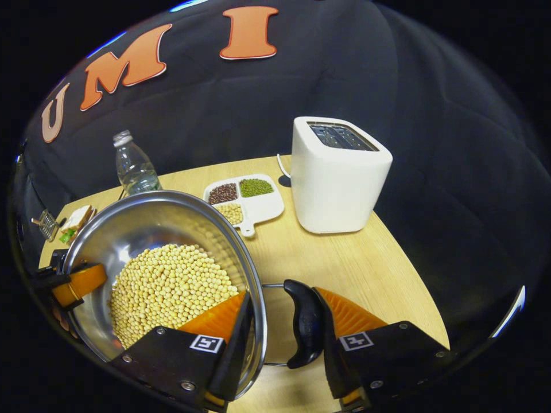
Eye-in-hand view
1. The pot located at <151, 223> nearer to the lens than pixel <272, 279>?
Yes.
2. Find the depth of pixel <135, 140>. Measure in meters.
About 0.437 meters.
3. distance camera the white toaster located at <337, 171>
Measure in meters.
About 0.193 meters.
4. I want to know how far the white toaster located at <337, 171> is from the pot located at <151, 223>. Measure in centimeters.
About 23.0 centimeters.
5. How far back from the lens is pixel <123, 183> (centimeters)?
About 19.4 centimeters.
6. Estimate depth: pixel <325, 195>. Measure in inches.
About 8.6 inches.
